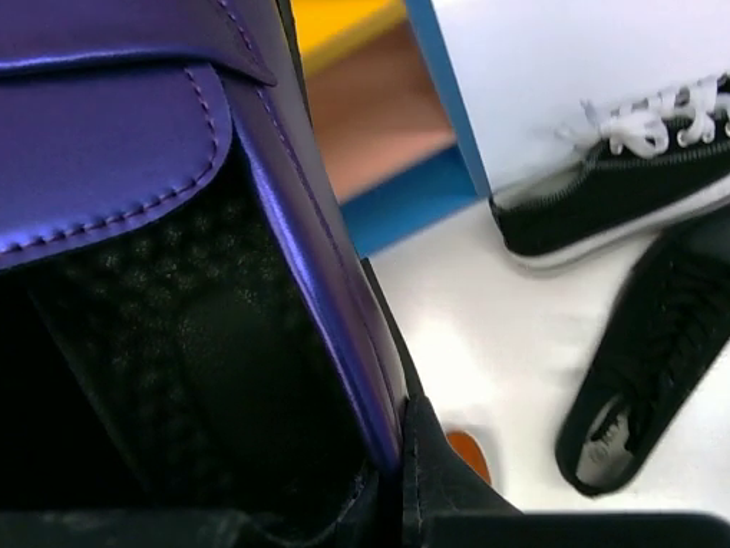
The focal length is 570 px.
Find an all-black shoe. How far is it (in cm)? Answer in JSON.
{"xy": [696, 283], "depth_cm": 40.8}
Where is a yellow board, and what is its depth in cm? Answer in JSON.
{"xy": [336, 17], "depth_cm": 24.1}
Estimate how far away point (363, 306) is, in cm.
11.0
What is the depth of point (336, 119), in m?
0.38
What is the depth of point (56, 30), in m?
0.08
